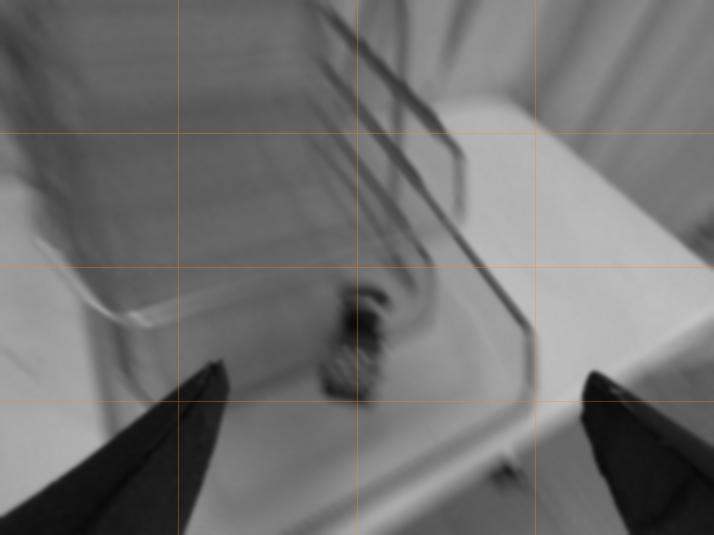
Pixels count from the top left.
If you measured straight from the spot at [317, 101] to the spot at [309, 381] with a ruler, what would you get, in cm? 31.4
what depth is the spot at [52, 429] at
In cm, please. 34.1
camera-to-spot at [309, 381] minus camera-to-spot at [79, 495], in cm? 31.9
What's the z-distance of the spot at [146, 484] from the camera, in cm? 7.0
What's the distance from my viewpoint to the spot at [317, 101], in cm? 50.5
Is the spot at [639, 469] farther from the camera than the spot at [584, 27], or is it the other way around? spot at [584, 27]
